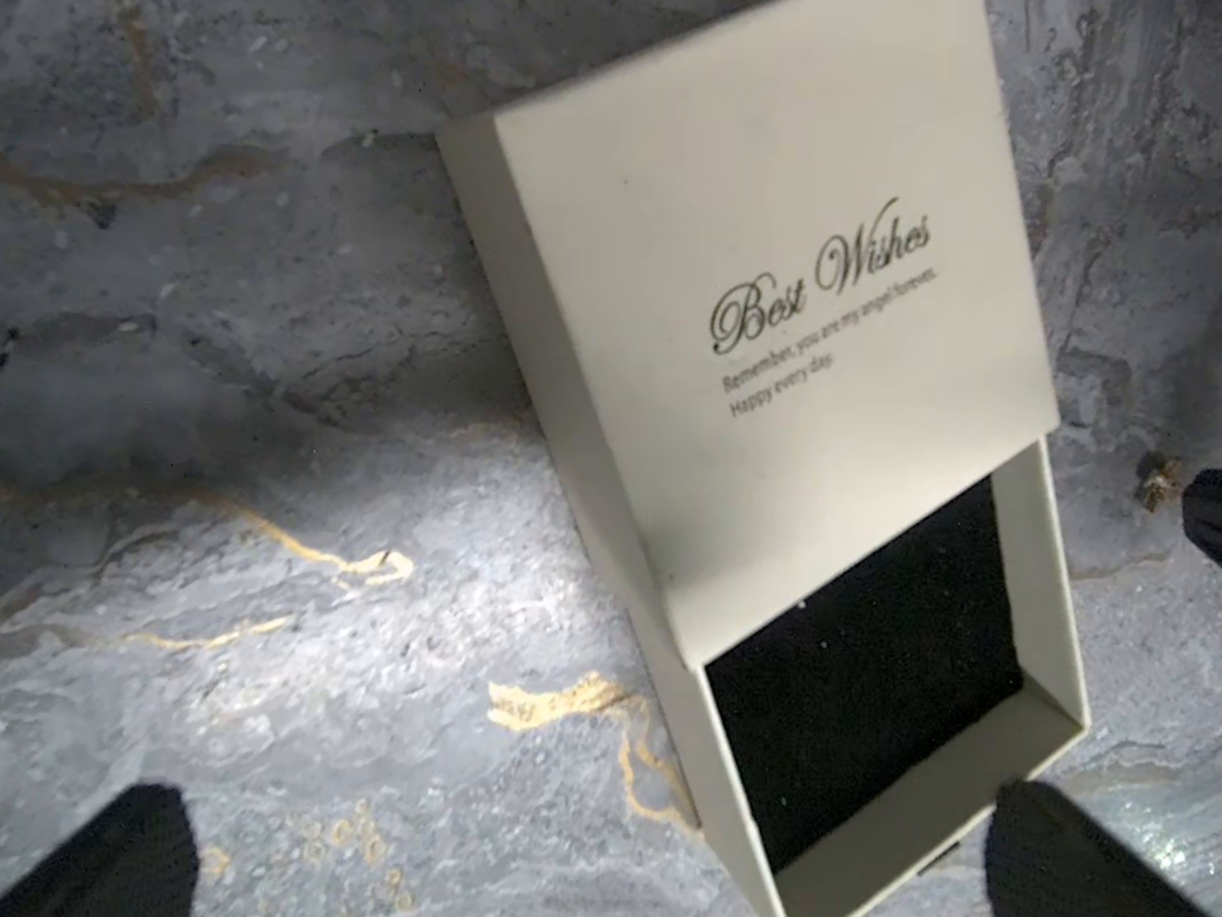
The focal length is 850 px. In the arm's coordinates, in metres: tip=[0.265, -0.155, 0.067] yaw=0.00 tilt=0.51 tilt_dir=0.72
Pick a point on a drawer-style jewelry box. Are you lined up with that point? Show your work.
Drawer-style jewelry box: pixel (769, 294)
Spot straight below the gripper: (467, 615)
Error right in the picture: about 0.035 m
Error up in the picture: about 0.055 m
Picture right, in the arm's axes = (cos(yaw), sin(yaw)) = (cos(0.00), sin(0.00)) = (1.000, 0.000)
Picture up, in the arm's axes = (-sin(yaw), cos(yaw)) = (0.000, 1.000)
Move = error right * picture right + error up * picture up = 0.035 * (1.000, 0.000) + 0.055 * (0.000, 1.000) = (0.035, 0.055) m
Target = tip + move = (0.265, -0.155) + (0.035, 0.055) = (0.300, -0.100) m
Distance to move = sqrt(0.035^2 + 0.055^2) = 0.065 m
Lined up (within 0.02 m)? 0.065 >= 0.02, so no
